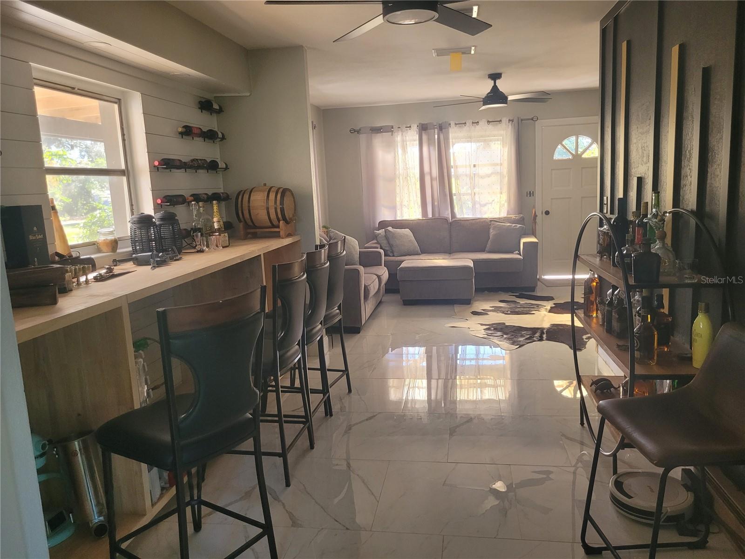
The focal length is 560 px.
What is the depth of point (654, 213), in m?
2.74
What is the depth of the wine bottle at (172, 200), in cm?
378.5
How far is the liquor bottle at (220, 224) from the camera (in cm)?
424.5
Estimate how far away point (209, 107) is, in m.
4.17
